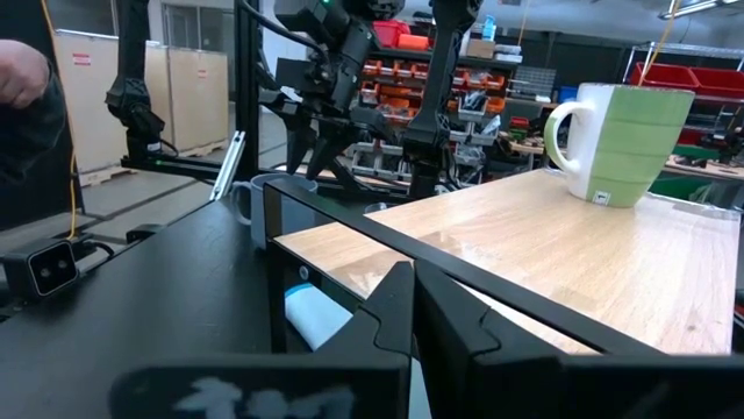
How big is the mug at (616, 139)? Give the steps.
Physical size ≈ 10.2 cm
Edges: (610, 205), (621, 85)
Size in the image = √((621 − 610)² + (205 − 85)²) = 121 px
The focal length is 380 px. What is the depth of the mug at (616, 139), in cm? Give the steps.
Distance = focal length × physical size ÷ size in the image = 380 × 10.2 ÷ 121 = 32.0 cm
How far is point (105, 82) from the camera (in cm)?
268.3
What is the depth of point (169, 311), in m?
0.366
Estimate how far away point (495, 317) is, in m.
0.068
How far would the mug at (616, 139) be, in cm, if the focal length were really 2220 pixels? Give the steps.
Distance = focal length × physical size ÷ size in the image = 2220 × 10.2 ÷ 121 = 187.1 cm
